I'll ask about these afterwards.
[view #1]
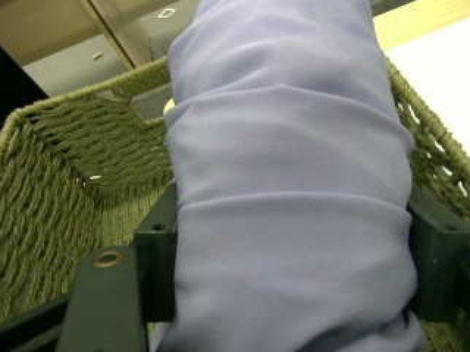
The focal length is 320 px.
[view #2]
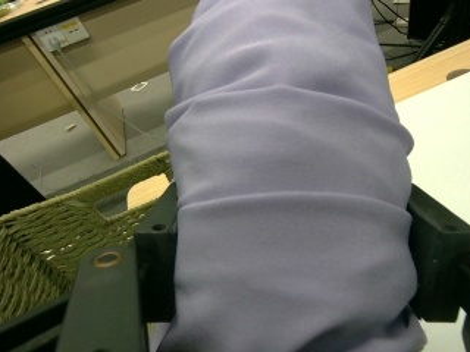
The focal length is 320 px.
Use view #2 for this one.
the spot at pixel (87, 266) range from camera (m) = 0.068
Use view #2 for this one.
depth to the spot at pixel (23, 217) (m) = 0.315
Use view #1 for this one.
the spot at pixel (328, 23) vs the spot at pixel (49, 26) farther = spot at pixel (49, 26)
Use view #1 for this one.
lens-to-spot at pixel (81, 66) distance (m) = 2.107
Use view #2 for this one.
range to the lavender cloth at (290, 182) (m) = 0.065
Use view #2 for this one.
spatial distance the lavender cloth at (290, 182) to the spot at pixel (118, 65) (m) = 1.604
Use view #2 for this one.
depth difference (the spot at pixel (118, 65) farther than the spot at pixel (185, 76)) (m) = 1.402
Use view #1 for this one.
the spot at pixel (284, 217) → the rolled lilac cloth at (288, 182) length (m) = 0.008
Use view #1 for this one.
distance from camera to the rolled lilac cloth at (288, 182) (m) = 0.066
